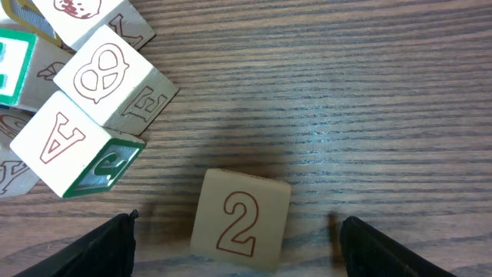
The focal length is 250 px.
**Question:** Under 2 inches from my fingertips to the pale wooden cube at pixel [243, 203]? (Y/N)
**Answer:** Y.

